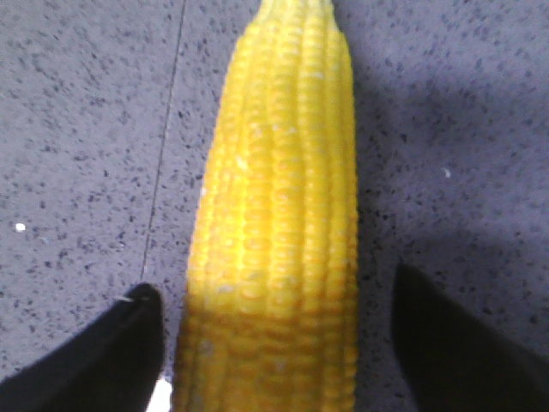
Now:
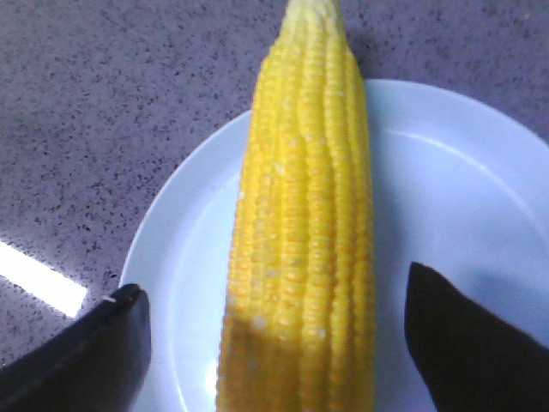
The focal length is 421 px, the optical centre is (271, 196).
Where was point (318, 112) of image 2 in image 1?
moved
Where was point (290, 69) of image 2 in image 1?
moved
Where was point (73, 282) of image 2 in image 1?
out of view
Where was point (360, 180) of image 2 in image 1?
moved
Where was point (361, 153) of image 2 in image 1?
moved
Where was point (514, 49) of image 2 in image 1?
out of view
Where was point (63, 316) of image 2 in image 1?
out of view
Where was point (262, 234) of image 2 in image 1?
moved
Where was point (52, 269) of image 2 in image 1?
out of view
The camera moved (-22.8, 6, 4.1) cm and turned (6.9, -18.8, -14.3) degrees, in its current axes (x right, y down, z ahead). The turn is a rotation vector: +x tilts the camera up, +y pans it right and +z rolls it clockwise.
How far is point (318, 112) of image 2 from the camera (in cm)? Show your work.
Same point in image 1: it moved, so can't triangulate
Estimated depth ≈ 13.9 cm
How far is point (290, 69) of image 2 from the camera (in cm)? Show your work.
Same point in image 1: it moved, so can't triangulate
Estimated depth ≈ 15.0 cm
